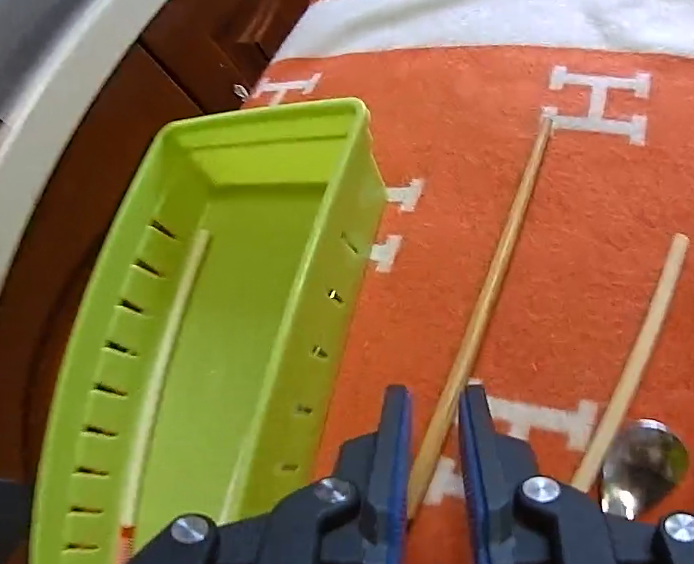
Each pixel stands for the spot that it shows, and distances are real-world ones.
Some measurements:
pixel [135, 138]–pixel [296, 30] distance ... 14 centimeters
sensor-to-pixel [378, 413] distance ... 16 centimeters
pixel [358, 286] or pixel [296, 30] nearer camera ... pixel [358, 286]
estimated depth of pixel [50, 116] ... 24 centimeters
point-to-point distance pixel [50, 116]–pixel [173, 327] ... 16 centimeters
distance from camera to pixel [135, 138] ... 32 centimeters
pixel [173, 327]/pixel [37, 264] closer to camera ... pixel [173, 327]
